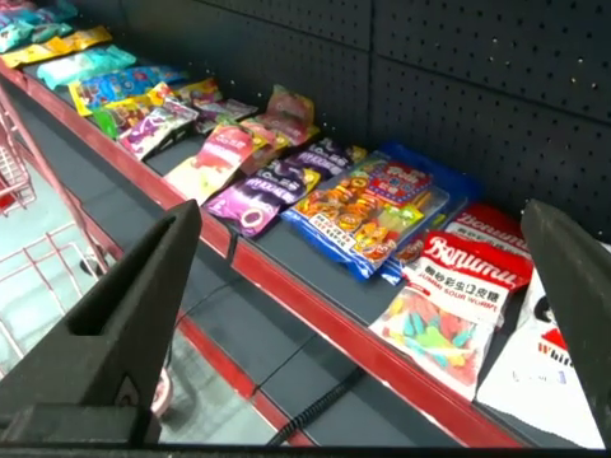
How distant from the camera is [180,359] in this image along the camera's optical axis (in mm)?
1046

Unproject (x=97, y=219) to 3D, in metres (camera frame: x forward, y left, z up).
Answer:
(1.205, 0.574, 0.026)

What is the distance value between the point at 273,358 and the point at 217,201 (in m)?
0.416

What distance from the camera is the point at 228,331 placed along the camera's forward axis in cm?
96.6

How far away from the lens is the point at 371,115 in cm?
69.4

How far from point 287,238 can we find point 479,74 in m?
0.330

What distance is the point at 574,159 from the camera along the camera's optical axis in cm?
50.0

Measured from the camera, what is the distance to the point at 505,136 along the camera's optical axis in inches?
21.52

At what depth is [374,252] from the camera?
51.7 cm

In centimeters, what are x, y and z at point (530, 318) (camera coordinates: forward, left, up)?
(43.1, -23.8, -9.5)

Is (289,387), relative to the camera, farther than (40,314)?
No

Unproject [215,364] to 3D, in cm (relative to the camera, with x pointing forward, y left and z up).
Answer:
(93.7, 19.4, -29.8)

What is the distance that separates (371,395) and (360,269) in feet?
1.413

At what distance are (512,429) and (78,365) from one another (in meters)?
0.430

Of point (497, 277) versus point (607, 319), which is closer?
point (607, 319)

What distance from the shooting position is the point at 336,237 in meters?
0.541

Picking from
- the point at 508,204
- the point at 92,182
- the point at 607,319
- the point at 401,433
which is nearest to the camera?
the point at 607,319

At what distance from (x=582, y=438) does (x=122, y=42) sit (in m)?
1.358

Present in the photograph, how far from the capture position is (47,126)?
1.584 metres

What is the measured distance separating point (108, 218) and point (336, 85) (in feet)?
2.647

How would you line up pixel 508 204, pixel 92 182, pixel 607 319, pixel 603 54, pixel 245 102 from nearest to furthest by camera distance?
pixel 607 319
pixel 603 54
pixel 508 204
pixel 245 102
pixel 92 182

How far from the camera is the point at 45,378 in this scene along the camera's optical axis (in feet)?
0.236
